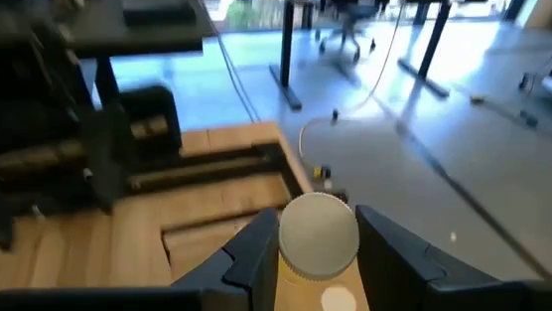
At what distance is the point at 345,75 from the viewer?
3020mm

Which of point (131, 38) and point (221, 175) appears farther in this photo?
point (131, 38)

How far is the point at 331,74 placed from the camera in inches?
118.97

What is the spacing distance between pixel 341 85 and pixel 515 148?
1.41 m

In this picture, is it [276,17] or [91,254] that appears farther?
[276,17]

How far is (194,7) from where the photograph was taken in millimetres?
937

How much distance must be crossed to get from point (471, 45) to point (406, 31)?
781mm

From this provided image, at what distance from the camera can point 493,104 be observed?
269.5cm

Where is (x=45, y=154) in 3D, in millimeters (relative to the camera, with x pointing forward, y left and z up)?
(220, 154, 1)

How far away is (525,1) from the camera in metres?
4.01

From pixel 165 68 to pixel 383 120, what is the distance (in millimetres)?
1941

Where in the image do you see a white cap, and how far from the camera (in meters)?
[318, 237], 0.094 meters

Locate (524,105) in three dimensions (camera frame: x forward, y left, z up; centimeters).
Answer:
(268.3, -214.6, 42.9)

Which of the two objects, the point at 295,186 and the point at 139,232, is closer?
the point at 139,232

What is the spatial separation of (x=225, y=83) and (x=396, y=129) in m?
1.43

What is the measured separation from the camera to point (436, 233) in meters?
1.61

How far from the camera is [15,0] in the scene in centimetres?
23.0

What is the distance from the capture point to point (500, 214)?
172.4 centimetres
